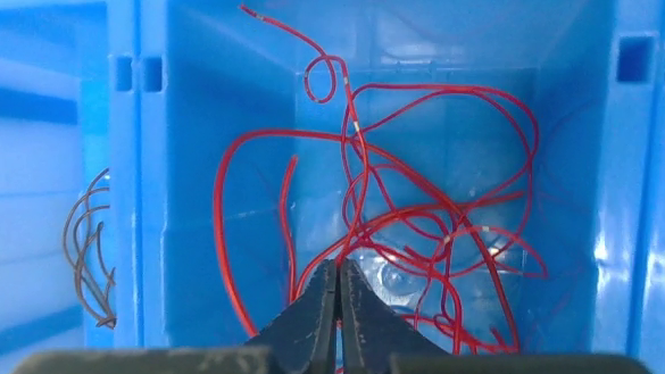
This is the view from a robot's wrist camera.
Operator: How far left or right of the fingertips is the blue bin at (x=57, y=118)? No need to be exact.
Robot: left 174 mm
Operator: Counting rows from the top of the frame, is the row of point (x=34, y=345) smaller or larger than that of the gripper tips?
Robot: larger
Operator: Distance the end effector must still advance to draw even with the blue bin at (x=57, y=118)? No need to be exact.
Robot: 135 mm
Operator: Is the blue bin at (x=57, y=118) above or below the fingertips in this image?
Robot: above
